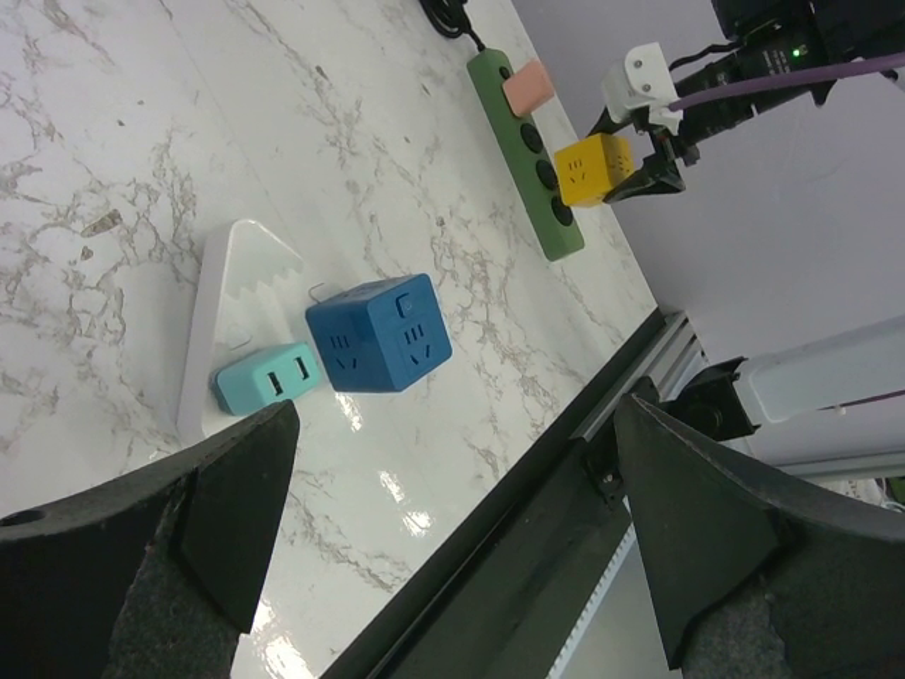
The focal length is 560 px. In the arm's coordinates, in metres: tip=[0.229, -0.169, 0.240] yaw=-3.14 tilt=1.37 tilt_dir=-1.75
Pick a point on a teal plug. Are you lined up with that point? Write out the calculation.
Teal plug: pixel (277, 374)
Spot straight below the gripper: (190, 503)
Offset right in the picture: about 0.009 m
Offset up in the picture: about 0.057 m
Picture right, in the arm's axes = (cos(yaw), sin(yaw)) = (cos(-3.14), sin(-3.14)) = (-1.000, -0.002)
Picture up, in the arm's axes = (-sin(yaw), cos(yaw)) = (0.002, -1.000)
Move = offset right * picture right + offset up * picture up = 0.009 * (-1.000, -0.002) + 0.057 * (0.002, -1.000) = (-0.009, -0.057) m
New position = tip + move = (0.229, -0.169) + (-0.009, -0.057) = (0.220, -0.226) m
Length of the move = sqrt((-0.009)^2 + (-0.057)^2) = 0.058 m
Lined up (within 0.02 m)? 0.058 >= 0.02, so no
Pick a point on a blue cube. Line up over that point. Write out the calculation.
Blue cube: pixel (382, 338)
Spot straight below the gripper: (190, 503)
Offset right in the picture: about 0.064 m
Offset up in the picture: about 0.089 m
Picture right, in the arm's axes = (cos(yaw), sin(yaw)) = (cos(-3.14), sin(-3.14)) = (-1.000, -0.002)
Picture up, in the arm's axes = (-sin(yaw), cos(yaw)) = (0.002, -1.000)
Move = offset right * picture right + offset up * picture up = 0.064 * (-1.000, -0.002) + 0.089 * (0.002, -1.000) = (-0.064, -0.089) m
New position = tip + move = (0.229, -0.169) + (-0.064, -0.089) = (0.165, -0.258) m
Length of the move = sqrt((-0.064)^2 + (-0.089)^2) = 0.110 m
Lined up already (within 0.02 m)? 0.110 >= 0.02, so no
